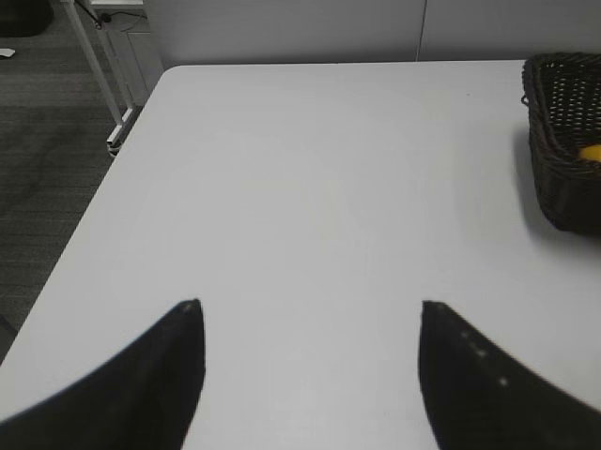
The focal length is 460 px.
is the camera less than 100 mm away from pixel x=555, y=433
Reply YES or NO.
YES.

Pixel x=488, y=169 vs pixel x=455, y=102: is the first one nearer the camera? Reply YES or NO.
YES.

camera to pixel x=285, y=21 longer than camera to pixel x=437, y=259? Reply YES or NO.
YES.

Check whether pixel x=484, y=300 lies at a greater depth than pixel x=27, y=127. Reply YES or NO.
NO.

